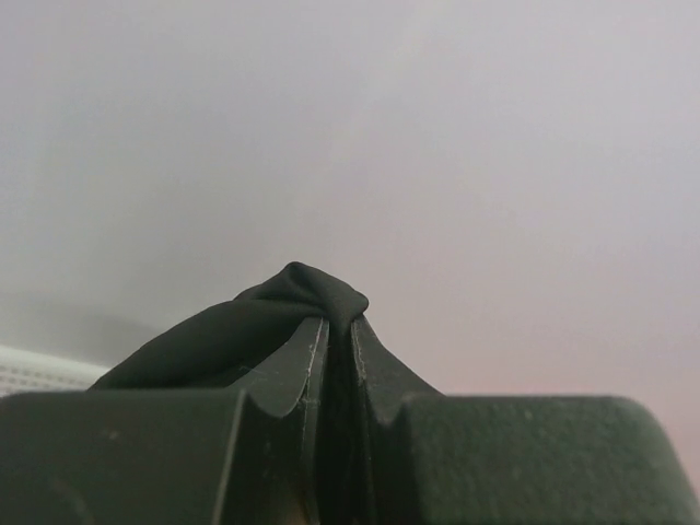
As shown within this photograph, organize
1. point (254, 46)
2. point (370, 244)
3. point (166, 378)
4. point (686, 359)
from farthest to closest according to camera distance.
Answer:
point (686, 359)
point (370, 244)
point (254, 46)
point (166, 378)

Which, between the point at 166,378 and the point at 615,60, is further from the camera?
the point at 615,60

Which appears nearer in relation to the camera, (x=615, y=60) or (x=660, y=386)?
(x=615, y=60)

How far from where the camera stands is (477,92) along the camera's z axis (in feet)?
0.97

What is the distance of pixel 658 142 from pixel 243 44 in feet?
1.05

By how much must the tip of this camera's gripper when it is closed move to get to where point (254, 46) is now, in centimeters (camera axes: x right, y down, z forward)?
(-5.3, -15.5, 11.5)

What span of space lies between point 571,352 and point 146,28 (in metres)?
0.53

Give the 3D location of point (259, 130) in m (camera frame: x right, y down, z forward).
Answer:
(-0.057, -0.095, 0.301)

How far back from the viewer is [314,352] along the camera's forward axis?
102mm

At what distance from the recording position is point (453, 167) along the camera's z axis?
1.095 feet

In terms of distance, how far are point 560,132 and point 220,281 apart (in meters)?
0.30

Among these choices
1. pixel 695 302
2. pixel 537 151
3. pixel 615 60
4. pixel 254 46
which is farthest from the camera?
pixel 695 302

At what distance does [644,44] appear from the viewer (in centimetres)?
28.2

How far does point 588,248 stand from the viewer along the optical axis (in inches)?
15.86

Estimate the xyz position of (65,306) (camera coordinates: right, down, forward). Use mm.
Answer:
(-256, 37, 394)

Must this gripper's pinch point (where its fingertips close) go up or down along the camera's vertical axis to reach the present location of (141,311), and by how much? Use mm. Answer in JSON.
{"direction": "down", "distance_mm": 24}

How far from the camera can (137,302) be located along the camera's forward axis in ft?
1.30

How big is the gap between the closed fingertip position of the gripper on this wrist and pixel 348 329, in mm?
30

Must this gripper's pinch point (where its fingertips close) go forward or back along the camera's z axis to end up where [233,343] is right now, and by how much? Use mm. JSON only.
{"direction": "back", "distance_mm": 19}

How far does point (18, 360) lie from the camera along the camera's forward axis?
428mm

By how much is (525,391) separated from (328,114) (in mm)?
446

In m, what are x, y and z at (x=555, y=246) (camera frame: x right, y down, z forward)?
(0.199, -0.019, 0.397)

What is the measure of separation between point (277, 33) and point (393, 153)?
4.52 inches

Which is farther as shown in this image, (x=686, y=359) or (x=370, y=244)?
(x=686, y=359)

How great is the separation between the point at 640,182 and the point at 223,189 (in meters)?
0.34

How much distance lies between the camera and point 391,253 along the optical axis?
1.263ft

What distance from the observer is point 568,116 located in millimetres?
313
